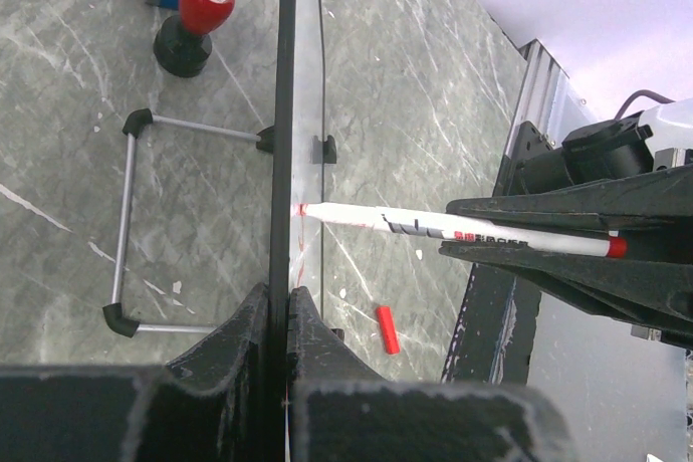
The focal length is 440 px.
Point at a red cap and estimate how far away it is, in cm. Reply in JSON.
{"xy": [383, 311], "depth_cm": 38.1}
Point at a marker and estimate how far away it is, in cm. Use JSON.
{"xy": [404, 221], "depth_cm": 16.8}
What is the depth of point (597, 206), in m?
0.14
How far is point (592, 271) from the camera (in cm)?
14.3
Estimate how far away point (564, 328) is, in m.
0.53
